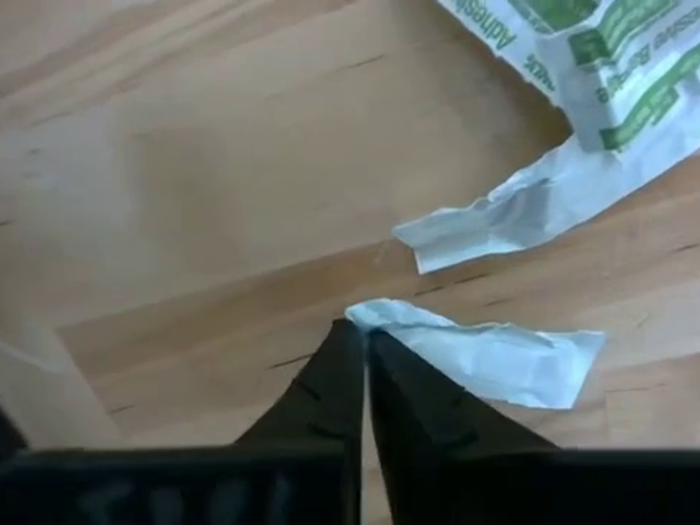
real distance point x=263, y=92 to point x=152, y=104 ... 0.018 m
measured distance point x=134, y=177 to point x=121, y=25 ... 0.022 m
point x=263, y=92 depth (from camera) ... 0.066 m
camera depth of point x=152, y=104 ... 0.069 m
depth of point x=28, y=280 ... 0.085 m
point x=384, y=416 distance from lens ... 0.088 m
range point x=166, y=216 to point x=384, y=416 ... 0.053 m
